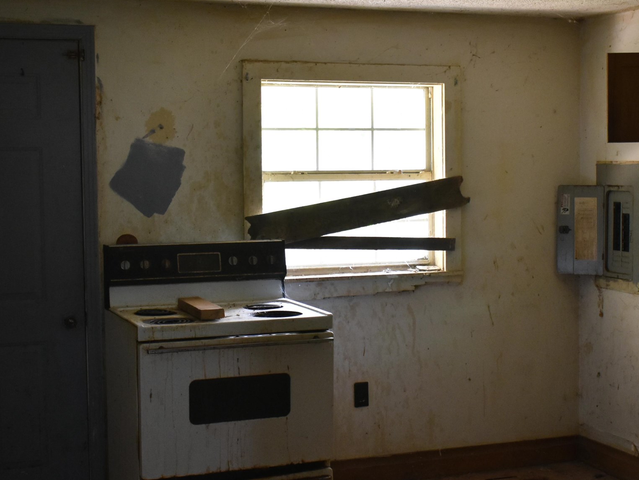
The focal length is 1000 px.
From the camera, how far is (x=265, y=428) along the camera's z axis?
3.78 m

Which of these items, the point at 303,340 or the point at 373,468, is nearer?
the point at 303,340

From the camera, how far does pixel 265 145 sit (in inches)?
179

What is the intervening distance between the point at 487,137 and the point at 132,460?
2253 millimetres

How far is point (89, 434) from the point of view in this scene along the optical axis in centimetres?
432

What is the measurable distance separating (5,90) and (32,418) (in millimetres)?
1345

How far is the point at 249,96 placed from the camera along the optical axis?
14.6 feet

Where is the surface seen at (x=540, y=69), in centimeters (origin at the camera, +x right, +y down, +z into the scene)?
(109, -84, 489)

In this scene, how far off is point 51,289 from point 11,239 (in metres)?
0.26

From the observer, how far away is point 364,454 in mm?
4712

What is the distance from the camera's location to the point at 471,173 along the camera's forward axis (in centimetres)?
480

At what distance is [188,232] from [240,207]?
0.25 meters

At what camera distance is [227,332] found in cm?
372

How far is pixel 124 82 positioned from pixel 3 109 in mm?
496

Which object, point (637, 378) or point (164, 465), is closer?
point (164, 465)

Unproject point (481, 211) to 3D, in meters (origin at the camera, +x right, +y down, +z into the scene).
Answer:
(0.79, -0.14, 4.83)

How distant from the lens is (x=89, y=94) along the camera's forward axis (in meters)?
4.28

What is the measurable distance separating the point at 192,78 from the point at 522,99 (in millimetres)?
1606

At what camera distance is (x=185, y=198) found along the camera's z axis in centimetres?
443

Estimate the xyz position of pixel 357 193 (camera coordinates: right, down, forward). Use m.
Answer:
(0.18, -0.21, 4.67)
